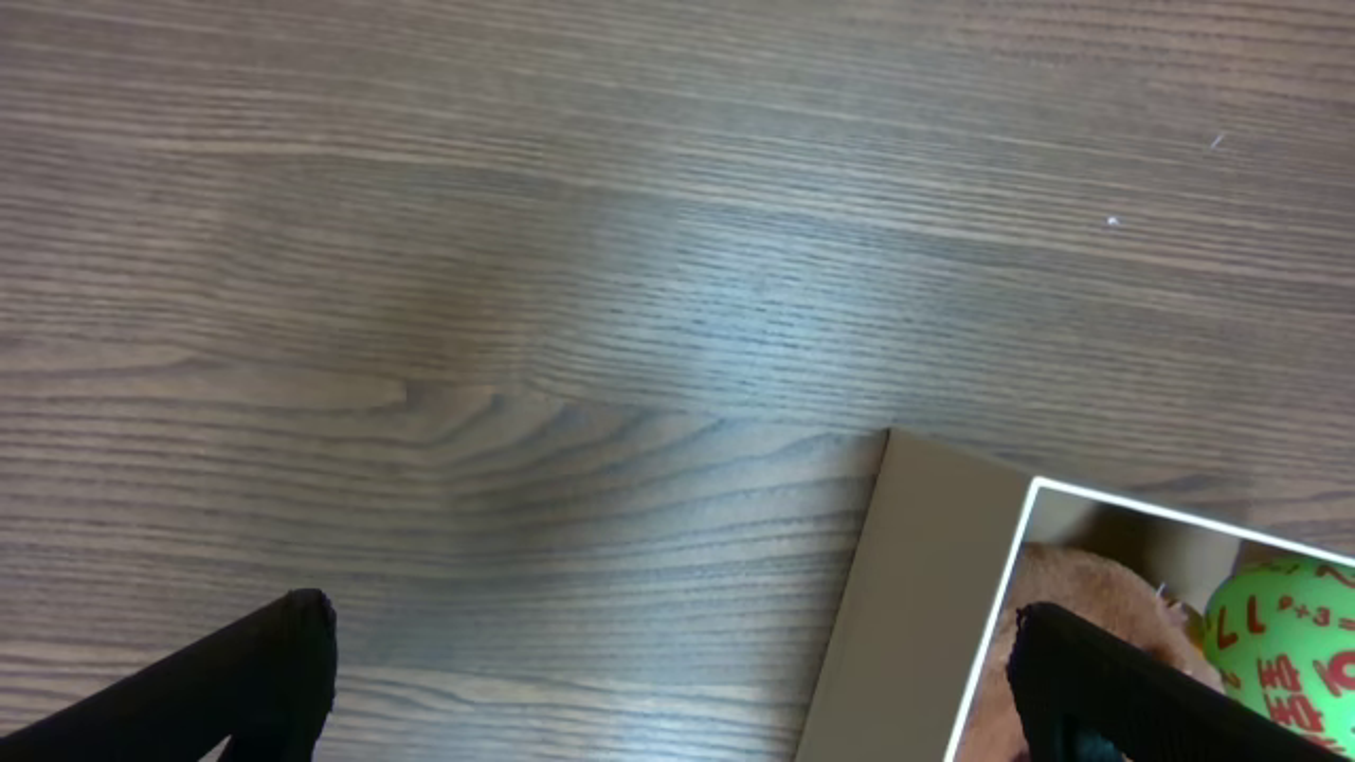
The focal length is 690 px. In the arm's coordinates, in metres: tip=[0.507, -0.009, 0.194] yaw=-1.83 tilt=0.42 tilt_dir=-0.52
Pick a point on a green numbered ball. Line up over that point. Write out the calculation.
Green numbered ball: at (1281, 610)
Where the gripper would land: (623, 436)
Gap right in the picture ≈ 0.217 m
Gap up in the picture ≈ -0.047 m
Picture right, in the arm's axes = (cos(yaw), sin(yaw)) = (cos(-1.83), sin(-1.83)) = (-0.256, -0.967)
Picture up, in the arm's axes = (-sin(yaw), cos(yaw)) = (0.967, -0.256)
Move = gap right × picture right + gap up × picture up = 0.217 × (-0.256, -0.967) + (-0.047) × (0.967, -0.256) = (-0.101, -0.198) m
Target = tip + move = (0.507, -0.009) + (-0.101, -0.198) = (0.406, -0.207) m
Distance to move = √((-0.101)² + (-0.198)²) = 0.222 m
Lined up to begin with (within 0.02 m)? 0.222 ≥ 0.02, so no
